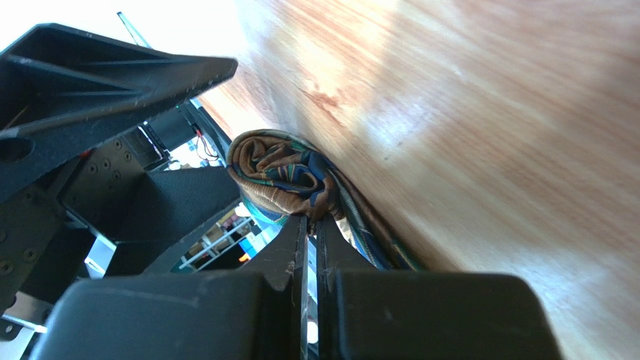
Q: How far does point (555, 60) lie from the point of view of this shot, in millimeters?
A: 45mm
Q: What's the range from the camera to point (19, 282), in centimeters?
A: 12.6cm
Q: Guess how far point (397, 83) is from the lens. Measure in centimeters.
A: 7.6cm
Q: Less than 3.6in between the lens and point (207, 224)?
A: no
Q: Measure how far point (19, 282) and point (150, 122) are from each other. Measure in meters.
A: 0.389m
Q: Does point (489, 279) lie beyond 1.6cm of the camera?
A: yes
